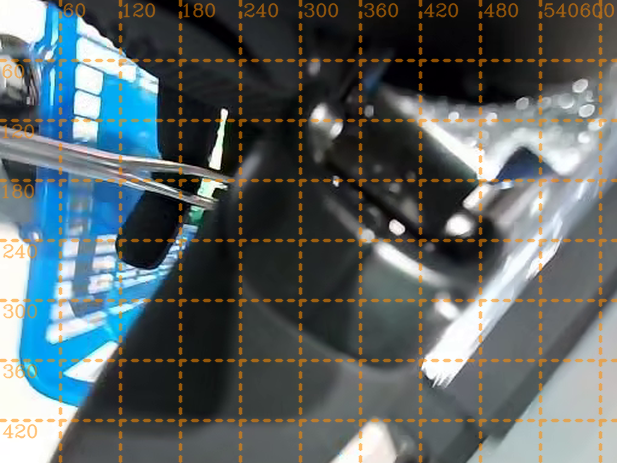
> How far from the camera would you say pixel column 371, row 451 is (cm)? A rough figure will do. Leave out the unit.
71
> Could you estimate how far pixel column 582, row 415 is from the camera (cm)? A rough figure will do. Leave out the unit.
57
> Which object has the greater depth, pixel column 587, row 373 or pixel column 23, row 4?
pixel column 587, row 373
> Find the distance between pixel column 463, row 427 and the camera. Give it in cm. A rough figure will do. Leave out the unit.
56
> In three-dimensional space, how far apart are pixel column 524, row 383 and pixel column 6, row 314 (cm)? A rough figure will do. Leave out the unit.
77
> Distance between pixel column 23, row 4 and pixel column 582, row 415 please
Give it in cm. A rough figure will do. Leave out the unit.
96
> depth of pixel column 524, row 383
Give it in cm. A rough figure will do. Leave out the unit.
60
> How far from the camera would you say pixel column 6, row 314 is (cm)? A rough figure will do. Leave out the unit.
44
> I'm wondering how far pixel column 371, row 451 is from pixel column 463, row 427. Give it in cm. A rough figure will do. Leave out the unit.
24
